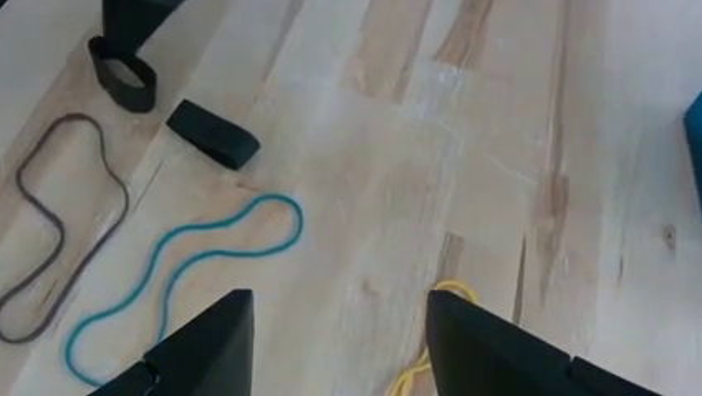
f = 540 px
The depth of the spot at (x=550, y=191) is 33.4 cm.
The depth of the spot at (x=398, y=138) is 33.8 cm.
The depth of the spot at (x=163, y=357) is 7.1 cm.
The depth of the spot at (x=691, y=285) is 31.5 cm.
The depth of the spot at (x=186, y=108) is 30.8 cm.
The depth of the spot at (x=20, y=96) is 31.1 cm.
